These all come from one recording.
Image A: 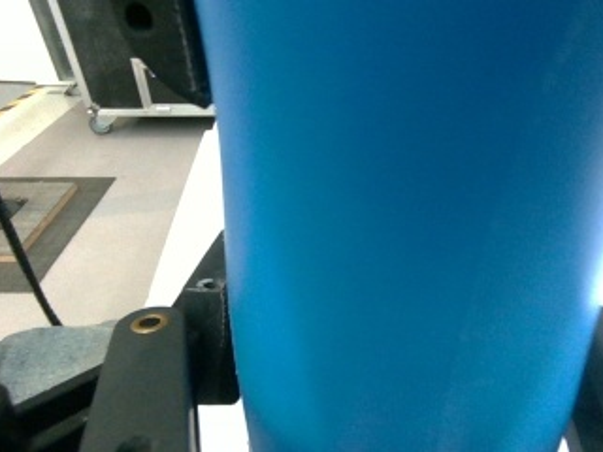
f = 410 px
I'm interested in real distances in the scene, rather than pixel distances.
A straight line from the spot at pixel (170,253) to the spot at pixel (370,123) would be 27 cm long.
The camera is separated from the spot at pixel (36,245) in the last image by 133 cm.
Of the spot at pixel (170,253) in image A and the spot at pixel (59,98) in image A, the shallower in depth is the spot at pixel (170,253) in image A.
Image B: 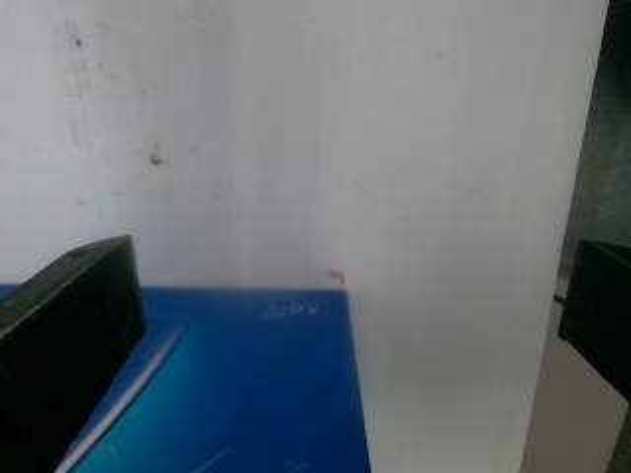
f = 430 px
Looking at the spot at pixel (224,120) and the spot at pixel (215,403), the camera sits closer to the spot at pixel (215,403).
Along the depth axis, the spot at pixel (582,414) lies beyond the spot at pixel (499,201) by 86 cm.
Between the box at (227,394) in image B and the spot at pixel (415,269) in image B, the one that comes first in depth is the box at (227,394) in image B.
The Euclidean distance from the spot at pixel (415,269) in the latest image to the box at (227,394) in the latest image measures 15 cm.
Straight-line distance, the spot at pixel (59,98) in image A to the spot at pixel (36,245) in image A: 137 cm.
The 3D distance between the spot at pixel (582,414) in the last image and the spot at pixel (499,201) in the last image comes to 115 cm.
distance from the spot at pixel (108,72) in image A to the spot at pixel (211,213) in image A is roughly 176 cm
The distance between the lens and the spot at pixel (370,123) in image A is 4 cm.
